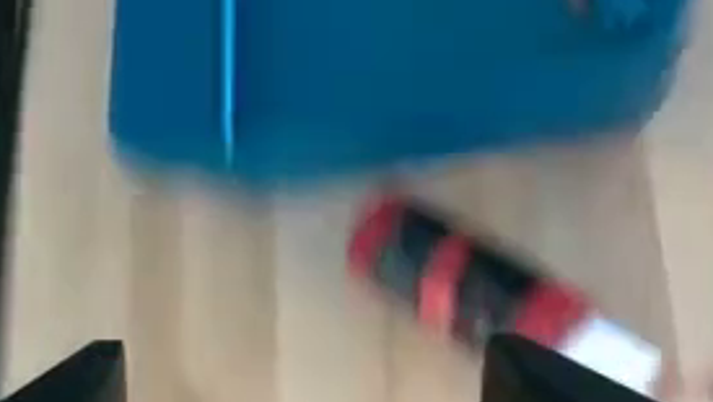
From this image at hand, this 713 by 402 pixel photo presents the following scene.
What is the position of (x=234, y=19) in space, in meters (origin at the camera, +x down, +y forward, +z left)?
(-0.079, 0.369, 0.054)

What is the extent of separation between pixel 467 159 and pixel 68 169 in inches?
7.54

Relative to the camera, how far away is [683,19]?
0.237 meters

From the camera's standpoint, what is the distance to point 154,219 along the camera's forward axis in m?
0.358

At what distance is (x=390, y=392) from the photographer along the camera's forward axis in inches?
11.61

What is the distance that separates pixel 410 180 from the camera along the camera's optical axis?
0.315 meters

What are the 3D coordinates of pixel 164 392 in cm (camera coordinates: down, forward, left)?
(7.7, 32.9, 7.7)

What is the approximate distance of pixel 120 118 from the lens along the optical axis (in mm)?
296

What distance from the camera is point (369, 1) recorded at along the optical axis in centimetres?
34.6

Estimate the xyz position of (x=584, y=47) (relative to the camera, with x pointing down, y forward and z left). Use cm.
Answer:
(-5.2, 30.5, -7.7)

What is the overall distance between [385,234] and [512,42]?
91 mm

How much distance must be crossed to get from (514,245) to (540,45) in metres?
0.073

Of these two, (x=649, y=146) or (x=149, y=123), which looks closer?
(x=649, y=146)

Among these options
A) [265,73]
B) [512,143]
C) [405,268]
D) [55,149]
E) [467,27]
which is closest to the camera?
[405,268]

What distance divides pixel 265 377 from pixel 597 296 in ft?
0.398

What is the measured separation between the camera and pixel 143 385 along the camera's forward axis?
334 mm

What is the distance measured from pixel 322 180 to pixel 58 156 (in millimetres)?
152

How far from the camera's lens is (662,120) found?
0.290 m

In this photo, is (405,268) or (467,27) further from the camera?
(467,27)

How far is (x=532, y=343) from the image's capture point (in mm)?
106

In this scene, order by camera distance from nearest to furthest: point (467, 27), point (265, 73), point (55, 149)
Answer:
1. point (467, 27)
2. point (265, 73)
3. point (55, 149)
